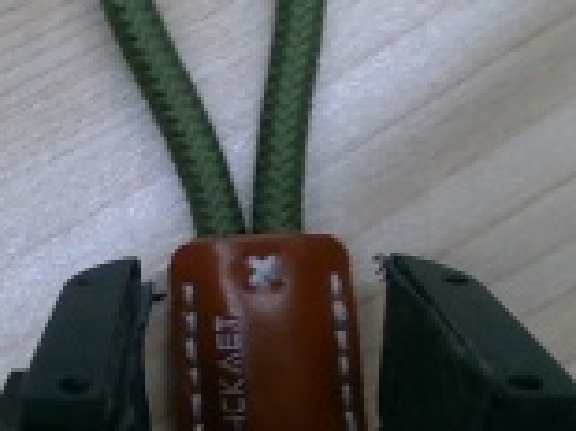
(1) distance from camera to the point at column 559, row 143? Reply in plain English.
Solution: I'd estimate 12.4 centimetres.
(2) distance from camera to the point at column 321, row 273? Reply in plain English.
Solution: I'd estimate 9.8 centimetres.
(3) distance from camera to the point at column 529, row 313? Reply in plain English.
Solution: I'd estimate 12.1 centimetres.
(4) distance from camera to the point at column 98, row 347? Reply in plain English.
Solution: I'd estimate 7.6 centimetres.
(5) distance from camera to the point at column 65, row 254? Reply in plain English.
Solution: I'd estimate 11.6 centimetres.
